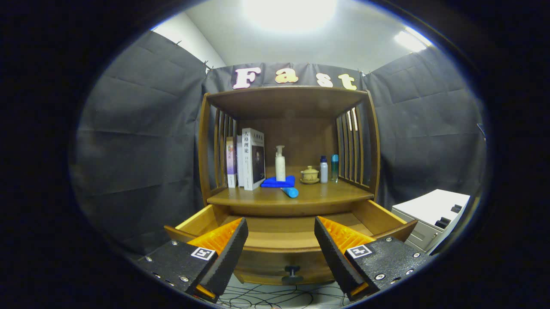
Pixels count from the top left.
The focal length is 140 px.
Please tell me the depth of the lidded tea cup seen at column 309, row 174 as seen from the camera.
About 0.589 m.
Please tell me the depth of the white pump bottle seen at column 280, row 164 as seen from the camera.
About 0.614 m.
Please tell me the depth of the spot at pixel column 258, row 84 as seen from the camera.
About 1.166 m.
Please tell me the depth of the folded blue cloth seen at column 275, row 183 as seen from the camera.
About 0.570 m.
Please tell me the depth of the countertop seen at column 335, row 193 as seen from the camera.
About 0.431 m.
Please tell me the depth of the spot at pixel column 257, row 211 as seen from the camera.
About 0.501 m.
